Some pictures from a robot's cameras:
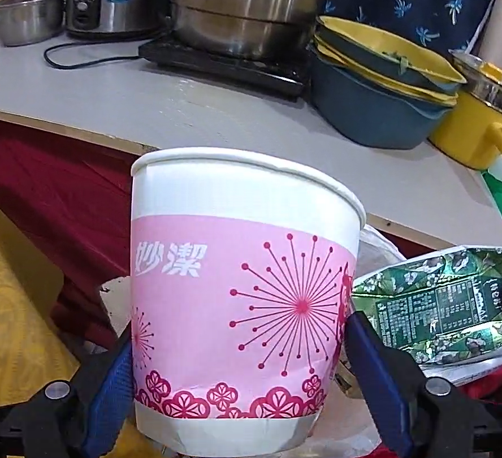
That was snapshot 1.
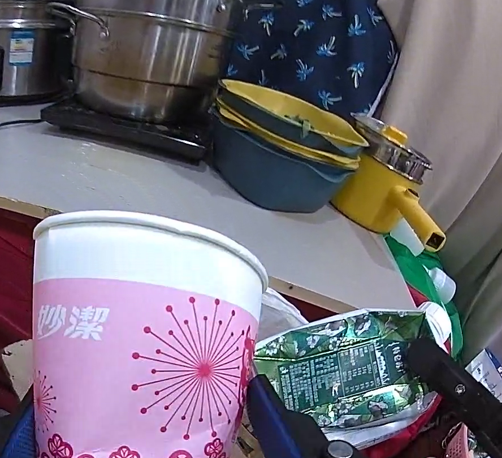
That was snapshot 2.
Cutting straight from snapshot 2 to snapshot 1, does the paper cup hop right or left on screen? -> Right.
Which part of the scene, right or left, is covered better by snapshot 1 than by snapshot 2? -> Left.
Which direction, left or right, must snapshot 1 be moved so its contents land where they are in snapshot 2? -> Left.
